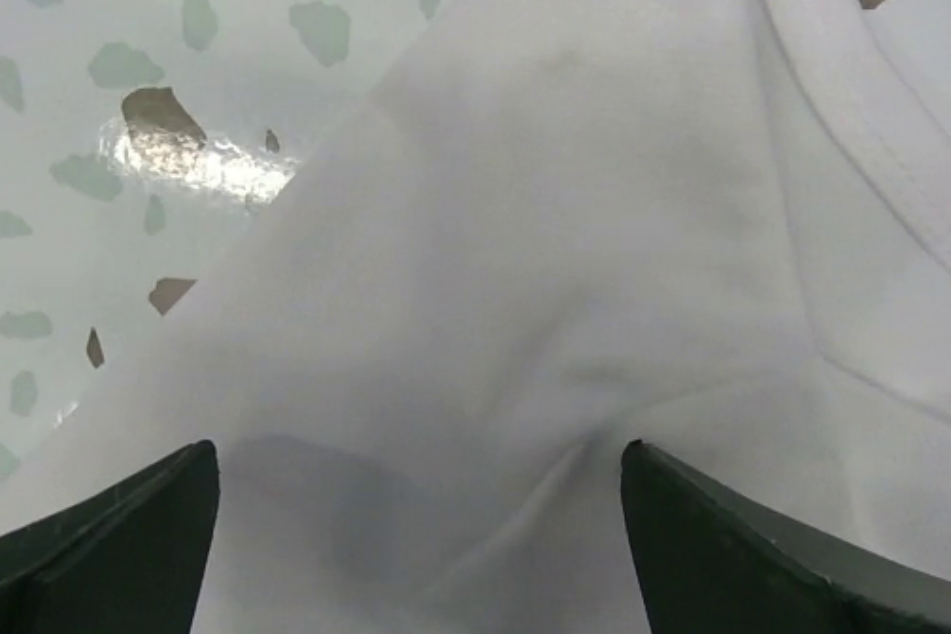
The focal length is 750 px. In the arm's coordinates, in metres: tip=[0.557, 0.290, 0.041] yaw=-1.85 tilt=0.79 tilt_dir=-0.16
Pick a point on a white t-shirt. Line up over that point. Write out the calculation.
White t-shirt: pixel (646, 200)
Going straight down, the gripper lands at: (427, 442)
Offset right in the image ≈ 0.045 m
Offset up in the image ≈ 0.053 m
Image right, in the arm's axes = (cos(yaw), sin(yaw)) = (cos(-1.85), sin(-1.85)) = (-0.276, -0.961)
Image up, in the arm's axes = (-sin(yaw), cos(yaw)) = (0.961, -0.276)
Move = offset right × image right + offset up × image up = 0.045 × (-0.276, -0.961) + 0.053 × (0.961, -0.276) = (0.039, -0.058) m
Goal = tip + move = (0.557, 0.290) + (0.039, -0.058) = (0.596, 0.232) m
Length of the move = √(0.039² + (-0.058)²) = 0.070 m
Lined up before moving (within 0.02 m)? 0.070 ≥ 0.02, so no
